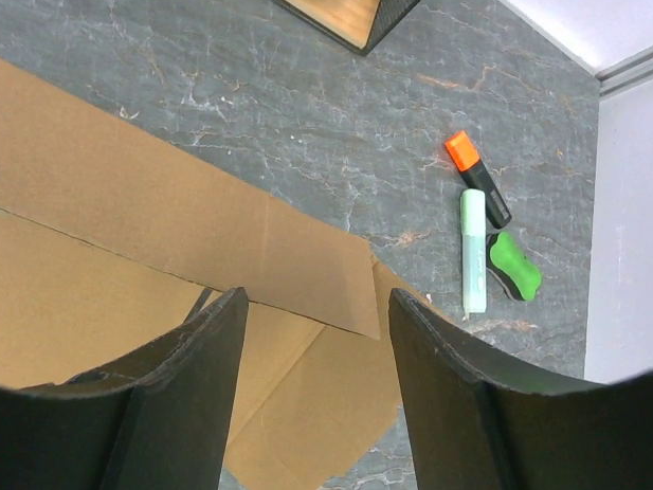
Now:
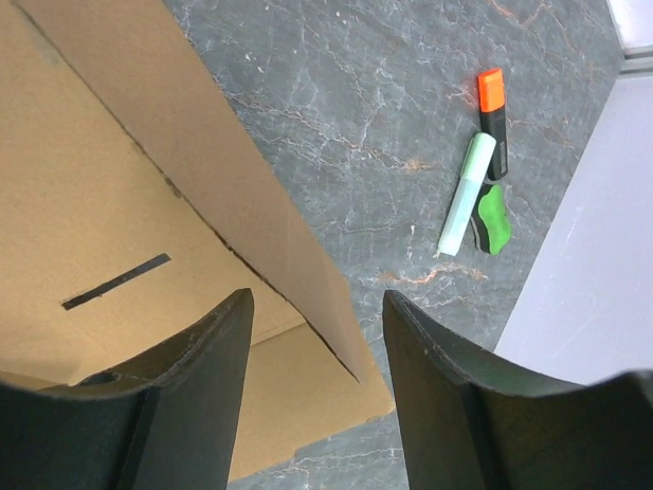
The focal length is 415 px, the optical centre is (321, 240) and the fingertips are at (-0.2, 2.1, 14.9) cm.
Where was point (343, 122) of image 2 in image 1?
[324, 220]
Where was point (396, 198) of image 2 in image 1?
[400, 273]
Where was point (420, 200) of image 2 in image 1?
[427, 268]
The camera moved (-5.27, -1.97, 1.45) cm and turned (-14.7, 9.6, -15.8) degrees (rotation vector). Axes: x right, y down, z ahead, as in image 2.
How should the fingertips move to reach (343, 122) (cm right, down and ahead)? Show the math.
Same point in image 1: (324, 220)
Lens distortion: small
Without the rotation = (324, 220) rotated by (14.7, -9.6, 15.8) degrees = (274, 101)
Disparity in x = 274 - 343 = -69 px
Pixels from centre = 274 - 321 = -47 px
Depth = (focal length * move right - pixels from centre * move ahead) / disparity = (415 * (-5.27) - (-47) * 1.45) / (-69) = (-2187.05 - (-68.15)) / (-69) = -2118.9 / (-69) = 30.7 cm
Right of the camera = (x - centre x) * depth / focal length = (343 - 321) * 30.7 / 415 = 1.6 cm
Down from the camera = (y - centre y) * depth / focal length = (122 - 240) * 30.7 / 415 = -8.7 cm
From the fingertips = (right, down, depth) - fingertips = (1.6, -8.7, 30.7) - (-0.2, 2.1, 14.9) = (1.8, -10.8, 15.8) cm
Between the fingers? no
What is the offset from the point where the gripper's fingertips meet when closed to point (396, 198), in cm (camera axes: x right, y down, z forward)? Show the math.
Same point in image 1: (400, 273)
Lens distortion: small
Without the rotation = (400, 273) rotated by (14.7, -9.6, 15.8) degrees = (333, 178)
Disparity in x = 333 - 396 = -63 px
Pixels from centre = 333 - 321 = 12 px
Depth = (focal length * move right - pixels from centre * move ahead) / disparity = (415 * (-5.27) - 12 * 1.45) / (-63) = (-2187.05 - 17.4) / (-63) = -2204.45 / (-63) = 35.0 cm
Right of the camera = (x - centre x) * depth / focal length = (396 - 321) * 35.0 / 415 = 6.3 cm
Down from the camera = (y - centre y) * depth / focal length = (198 - 240) * 35.0 / 415 = -3.5 cm
From the fingertips = (right, down, depth) - fingertips = (6.3, -3.5, 35.0) - (-0.2, 2.1, 14.9) = (6.5, -5.6, 20.1) cm
Between the fingers? no
